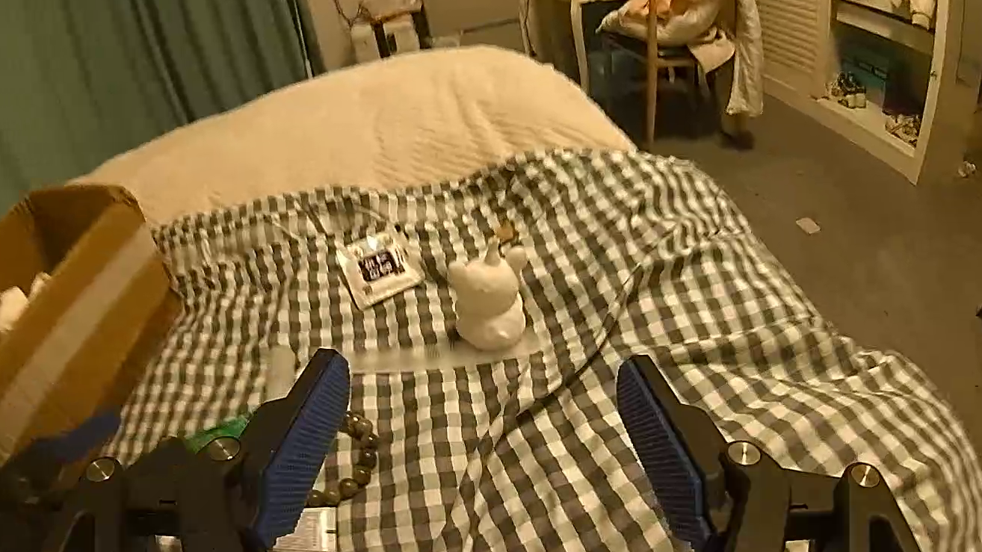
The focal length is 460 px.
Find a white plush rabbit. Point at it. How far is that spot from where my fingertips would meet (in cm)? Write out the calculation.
Where the fingertips would meet: pixel (488, 362), depth ≈ 12.9 cm
White plush rabbit: pixel (491, 320), depth ≈ 31.3 cm
Ahead = object depth − fingertip depth = 31.3 − 12.9 = 18.4 cm
Right of the fingertips ≈ 0.3 cm
Down from the fingertips ≈ 2.2 cm
Straight-line distance = √(ahead² + right² + down²) = √(18.4² + 0.3² + 2.2²) = 18.5 cm
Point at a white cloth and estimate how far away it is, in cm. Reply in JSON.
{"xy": [748, 33], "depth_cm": 133.9}
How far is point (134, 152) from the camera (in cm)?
65.7
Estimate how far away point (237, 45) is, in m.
1.948
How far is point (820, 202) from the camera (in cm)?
131.1
